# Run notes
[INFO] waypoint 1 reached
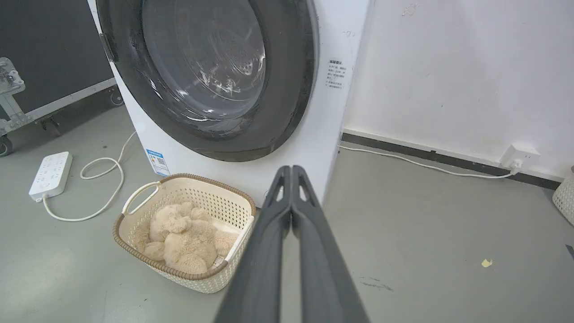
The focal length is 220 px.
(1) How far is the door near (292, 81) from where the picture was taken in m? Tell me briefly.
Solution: Depth: 0.371 metres.
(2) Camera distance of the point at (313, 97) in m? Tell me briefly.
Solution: Roughly 0.421 metres.
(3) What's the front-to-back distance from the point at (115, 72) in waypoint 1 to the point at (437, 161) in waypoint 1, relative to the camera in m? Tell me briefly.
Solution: The point at (437, 161) in waypoint 1 sits 0.397 metres further back.
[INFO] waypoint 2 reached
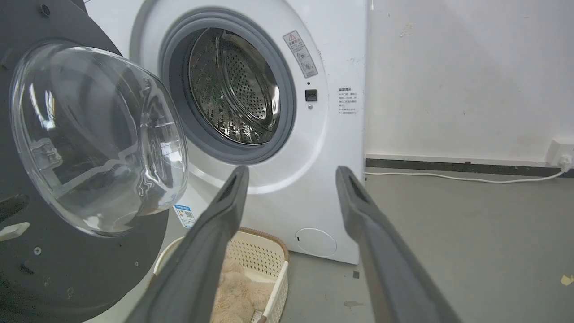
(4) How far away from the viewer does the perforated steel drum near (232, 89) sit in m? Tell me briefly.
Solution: It's about 0.875 metres away.
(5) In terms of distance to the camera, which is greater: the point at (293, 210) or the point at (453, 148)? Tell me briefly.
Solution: Farther: the point at (453, 148)
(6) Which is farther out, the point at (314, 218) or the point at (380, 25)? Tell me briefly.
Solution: the point at (380, 25)
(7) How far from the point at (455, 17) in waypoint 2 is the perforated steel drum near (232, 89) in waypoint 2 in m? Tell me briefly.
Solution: Somewhere around 0.793 metres.
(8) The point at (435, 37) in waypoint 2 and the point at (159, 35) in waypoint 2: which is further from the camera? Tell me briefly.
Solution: the point at (435, 37) in waypoint 2
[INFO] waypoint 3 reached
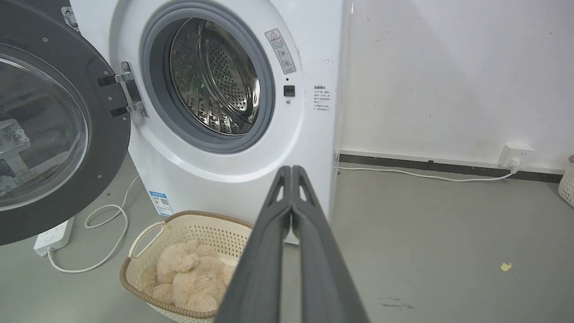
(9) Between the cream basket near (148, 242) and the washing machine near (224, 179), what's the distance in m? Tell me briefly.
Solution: Around 0.251 metres.
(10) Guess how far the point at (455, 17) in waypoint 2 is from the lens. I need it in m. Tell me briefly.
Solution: It's about 0.670 metres away.
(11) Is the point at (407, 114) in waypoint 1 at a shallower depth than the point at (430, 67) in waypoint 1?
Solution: no
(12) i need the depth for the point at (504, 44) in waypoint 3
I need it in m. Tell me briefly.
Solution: Estimated at 0.693 metres.
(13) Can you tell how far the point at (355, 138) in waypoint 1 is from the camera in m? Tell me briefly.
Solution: Maybe 1.041 metres.
